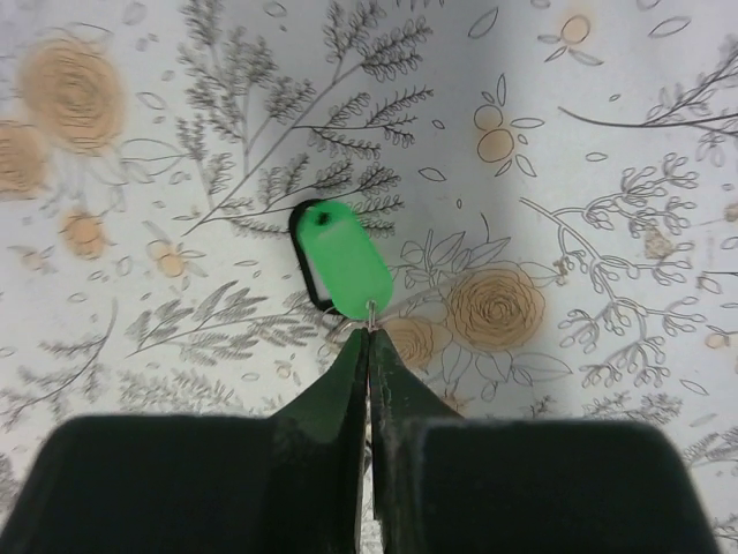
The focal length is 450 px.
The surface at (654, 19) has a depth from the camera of 14.1 centimetres.
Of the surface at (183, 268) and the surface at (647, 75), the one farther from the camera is the surface at (183, 268).
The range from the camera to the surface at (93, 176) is 17.8 centimetres.
